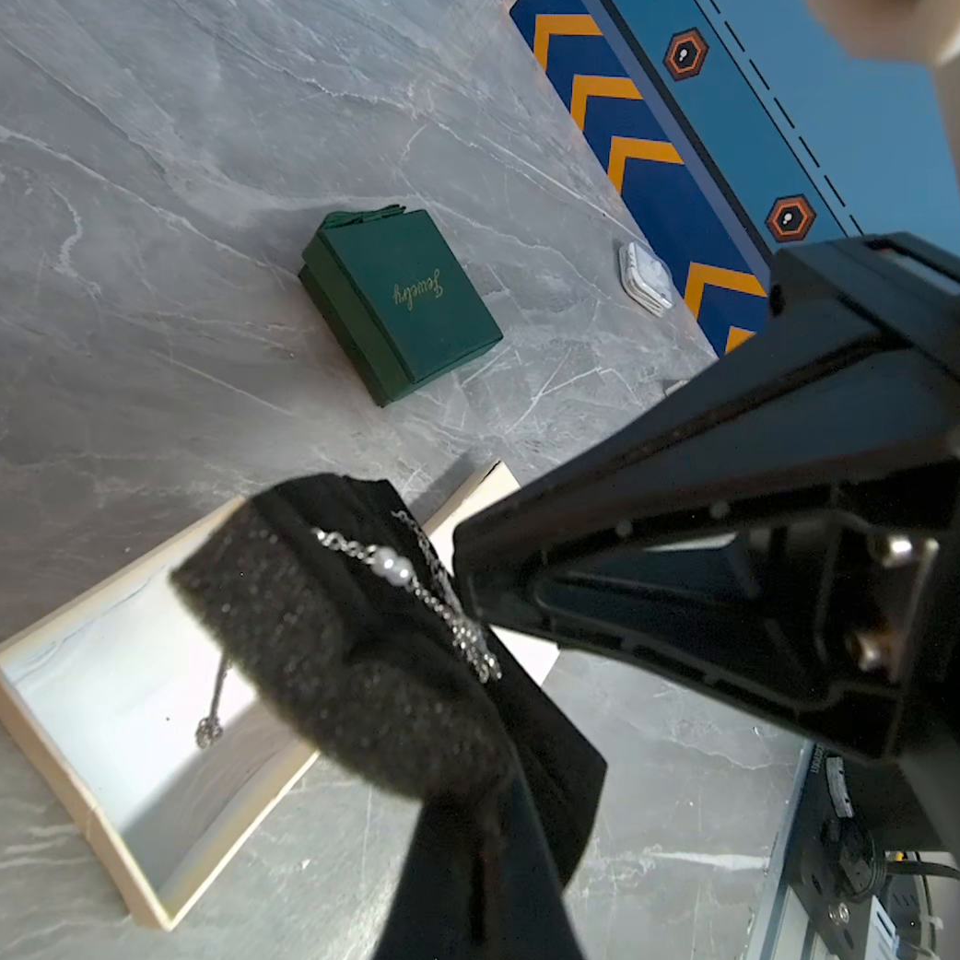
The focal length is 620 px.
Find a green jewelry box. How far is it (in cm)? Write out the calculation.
Position in the image: (384, 280)
Edges: (344, 212), (442, 374)
Apparent size = √((442 − 344)² + (374 − 212)²) = 189 px
Physical size ≈ 9.6 cm
Depth = focal length × physical size / apparent size = 620 × 9.6 / 189 = 31.5 cm
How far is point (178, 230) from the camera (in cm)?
29.4
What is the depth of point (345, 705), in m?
0.076
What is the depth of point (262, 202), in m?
0.335
